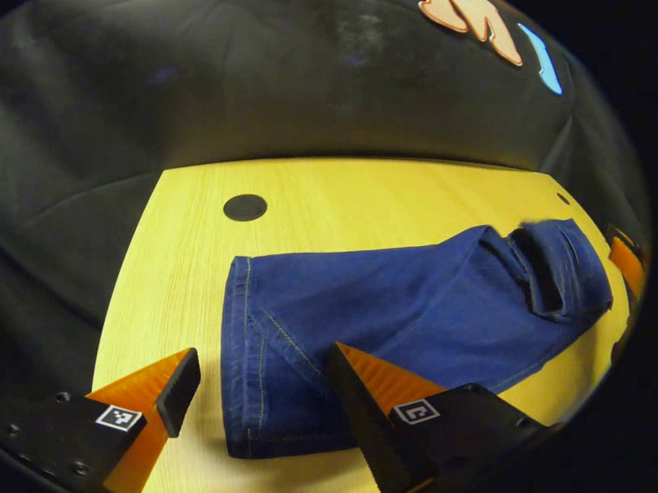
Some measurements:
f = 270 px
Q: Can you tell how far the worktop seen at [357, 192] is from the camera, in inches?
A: around 13.9 in
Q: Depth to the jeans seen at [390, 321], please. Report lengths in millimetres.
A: around 195 mm
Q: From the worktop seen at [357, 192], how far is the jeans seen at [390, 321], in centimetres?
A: around 21.8 cm
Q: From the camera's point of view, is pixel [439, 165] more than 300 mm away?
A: yep
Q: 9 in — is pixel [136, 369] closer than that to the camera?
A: yep
